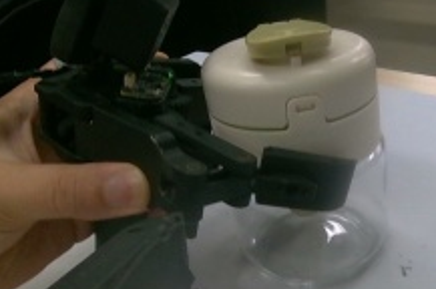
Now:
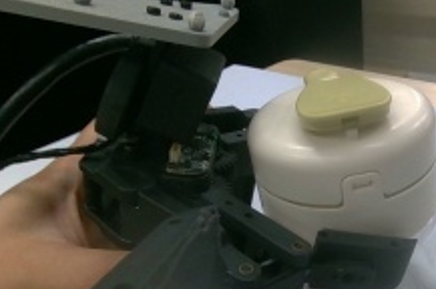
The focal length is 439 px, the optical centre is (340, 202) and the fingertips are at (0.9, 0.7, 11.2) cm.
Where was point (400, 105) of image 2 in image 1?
[342, 40]
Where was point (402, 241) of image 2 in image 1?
[343, 160]
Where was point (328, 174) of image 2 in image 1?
[273, 96]
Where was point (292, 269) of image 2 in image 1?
[238, 177]
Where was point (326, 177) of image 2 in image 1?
[272, 99]
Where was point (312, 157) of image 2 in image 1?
[259, 82]
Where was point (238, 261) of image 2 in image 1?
[185, 161]
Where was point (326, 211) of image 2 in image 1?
[272, 134]
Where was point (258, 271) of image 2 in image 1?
[205, 170]
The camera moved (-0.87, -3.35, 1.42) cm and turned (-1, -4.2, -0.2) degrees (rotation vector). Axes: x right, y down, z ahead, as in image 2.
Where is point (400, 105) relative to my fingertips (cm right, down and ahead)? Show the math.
Match in image 1: (342, 40)
Lens distortion: small
With the camera's turn undone = (342, 40) rotated by (1, 4.2, 0.2) degrees = (375, 31)
Shift in y = 31 - 105 = -74 px
Pixels from centre = 31 - 202 = -171 px
Depth = (focal length * move down - pixels from centre * move ahead) / shift = (439 * (-3.35) - (-171) * 1.42) / (-74) = (-1470.65 - (-242.82)) / (-74) = -1227.83 / (-74) = 16.6 cm
Right of the camera = (x - centre x) * depth / focal length = (400 - 340) * 16.6 / 439 = 2.3 cm
Down from the camera = (y - centre y) * depth / focal length = (105 - 202) * 16.6 / 439 = -3.7 cm
From the fingertips = (right, down, depth) - fingertips = (2.3, -3.7, 16.6) - (0.9, 0.7, 11.2) = (1.4, -4.4, 5.4) cm
Between the fingers? no
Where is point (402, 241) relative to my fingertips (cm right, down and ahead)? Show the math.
Match in image 1: (343, 160)
Lens distortion: small
With the camera's turn undone = (343, 160) rotated by (1, 4.2, 0.2) degrees = (375, 152)
Shift in y = 152 - 241 = -89 px
Pixels from centre = 152 - 202 = -50 px
Depth = (focal length * move down - pixels from centre * move ahead) / shift = (439 * (-3.35) - (-50) * 1.42) / (-89) = (-1470.65 - (-71)) / (-89) = -1399.65 / (-89) = 15.7 cm
Right of the camera = (x - centre x) * depth / focal length = (402 - 340) * 15.7 / 439 = 2.2 cm
Down from the camera = (y - centre y) * depth / focal length = (241 - 202) * 15.7 / 439 = 1.4 cm
From the fingertips = (right, down, depth) - fingertips = (2.2, 1.4, 15.7) - (0.9, 0.7, 11.2) = (1.3, 0.7, 4.5) cm
Between the fingers? no
